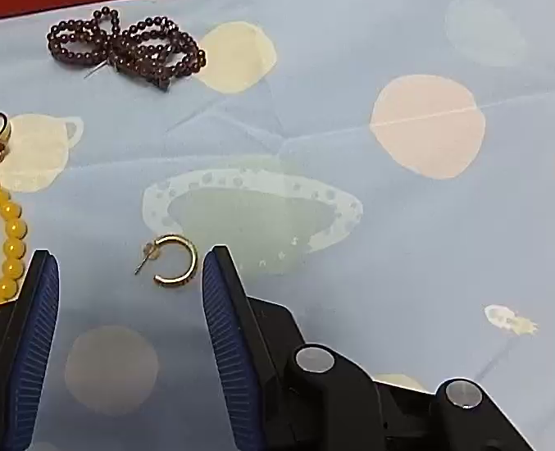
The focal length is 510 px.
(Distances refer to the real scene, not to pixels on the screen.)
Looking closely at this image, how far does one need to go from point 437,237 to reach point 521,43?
0.351 ft

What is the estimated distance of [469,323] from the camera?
16.4 centimetres

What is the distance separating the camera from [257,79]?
0.189 m

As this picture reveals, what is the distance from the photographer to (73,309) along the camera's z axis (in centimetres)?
15.6

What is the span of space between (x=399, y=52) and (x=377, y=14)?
22 millimetres

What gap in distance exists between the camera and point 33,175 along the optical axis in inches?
6.67

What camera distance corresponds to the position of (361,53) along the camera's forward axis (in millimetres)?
197

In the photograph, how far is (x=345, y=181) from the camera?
0.178m

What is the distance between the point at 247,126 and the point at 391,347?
9.2 cm

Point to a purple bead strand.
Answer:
(126, 47)

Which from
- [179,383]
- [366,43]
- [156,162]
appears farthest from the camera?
[366,43]

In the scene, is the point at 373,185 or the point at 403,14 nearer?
the point at 373,185

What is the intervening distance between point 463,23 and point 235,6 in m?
0.104

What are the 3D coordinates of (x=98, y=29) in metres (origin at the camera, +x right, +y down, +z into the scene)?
(-0.068, -0.077, 0.180)

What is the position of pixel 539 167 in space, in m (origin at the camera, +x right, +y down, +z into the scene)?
(0.107, -0.018, 0.185)

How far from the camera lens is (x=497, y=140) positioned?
188 millimetres

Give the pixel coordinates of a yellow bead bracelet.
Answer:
(12, 239)

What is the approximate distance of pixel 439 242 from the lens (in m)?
0.173

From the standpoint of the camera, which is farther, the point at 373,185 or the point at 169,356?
the point at 373,185
